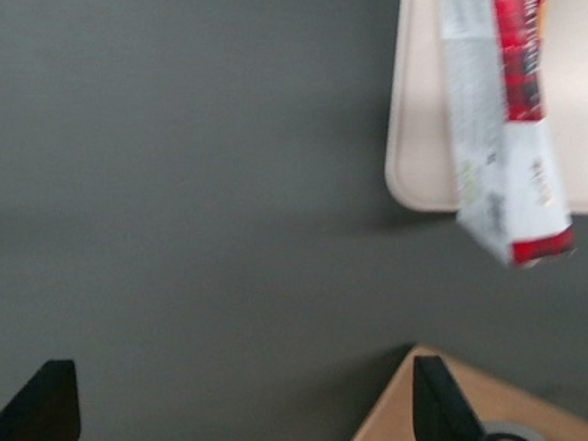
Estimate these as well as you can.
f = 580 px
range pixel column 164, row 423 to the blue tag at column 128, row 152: can't see any blue tag
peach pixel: not in view
estimated depth of pixel column 250, row 305: 19.1 inches
pixel of the box: column 504, row 67
